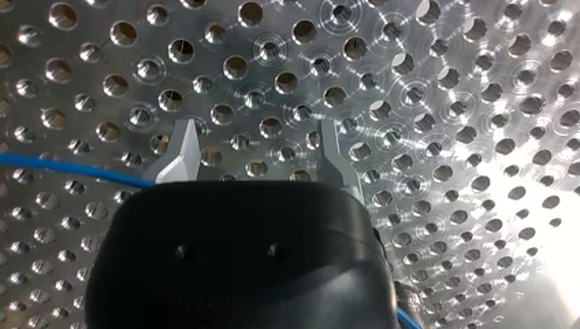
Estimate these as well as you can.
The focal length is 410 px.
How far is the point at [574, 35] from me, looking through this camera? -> The point at [574, 35] sits about 159mm away.
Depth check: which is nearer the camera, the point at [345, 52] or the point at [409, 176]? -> The point at [345, 52], by the look of it.
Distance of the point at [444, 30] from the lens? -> Its depth is about 154mm.
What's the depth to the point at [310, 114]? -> It's about 167mm away.
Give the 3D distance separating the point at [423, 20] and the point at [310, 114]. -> roughly 54mm
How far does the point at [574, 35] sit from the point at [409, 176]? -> ~82mm
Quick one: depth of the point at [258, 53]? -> Roughly 153mm from the viewpoint.
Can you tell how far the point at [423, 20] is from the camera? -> About 152mm from the camera.
